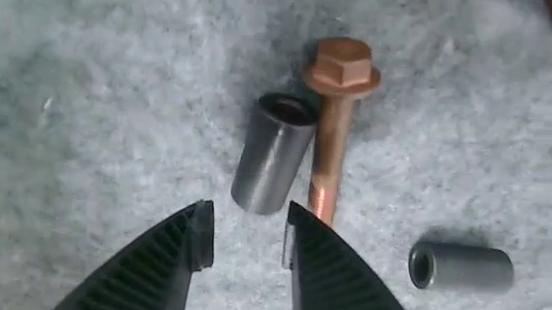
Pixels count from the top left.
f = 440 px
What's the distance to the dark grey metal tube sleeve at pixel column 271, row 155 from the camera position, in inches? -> around 4.9 in
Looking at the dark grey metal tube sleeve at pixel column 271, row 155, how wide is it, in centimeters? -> around 1.7 cm
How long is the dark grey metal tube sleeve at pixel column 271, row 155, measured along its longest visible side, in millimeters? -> around 39 mm
